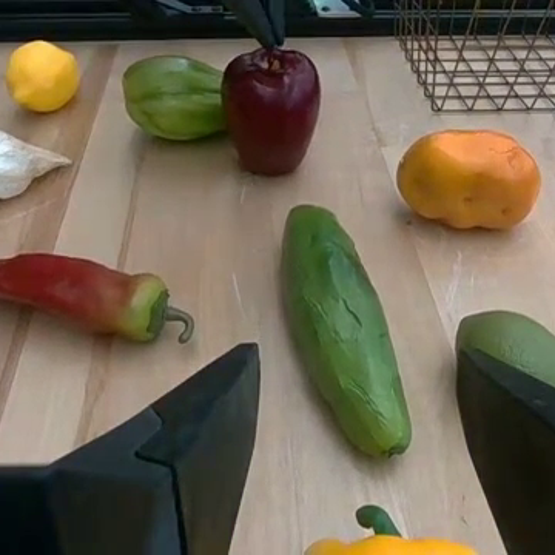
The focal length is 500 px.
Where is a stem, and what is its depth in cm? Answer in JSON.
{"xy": [373, 518], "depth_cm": 18.3}
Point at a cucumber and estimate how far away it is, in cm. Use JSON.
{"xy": [333, 309], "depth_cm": 24.7}
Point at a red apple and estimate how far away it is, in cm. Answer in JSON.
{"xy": [272, 87], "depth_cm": 32.6}
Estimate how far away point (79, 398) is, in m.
0.25
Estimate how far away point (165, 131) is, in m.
0.38
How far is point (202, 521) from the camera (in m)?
0.07
